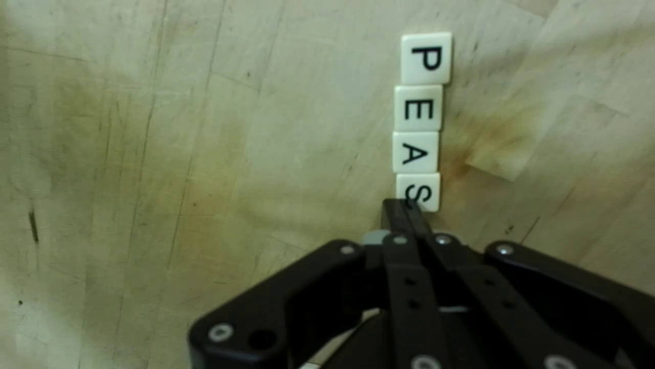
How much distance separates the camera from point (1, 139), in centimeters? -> Roughly 19.3 cm.
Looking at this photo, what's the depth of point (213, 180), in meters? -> Estimated at 0.184 m.
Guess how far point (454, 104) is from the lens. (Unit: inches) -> 6.0 in.
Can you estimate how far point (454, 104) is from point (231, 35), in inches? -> About 3.8 in, straight-line.
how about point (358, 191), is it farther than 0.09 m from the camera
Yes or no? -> yes
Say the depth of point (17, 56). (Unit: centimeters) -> Point (17, 56) sits about 17.2 cm away.
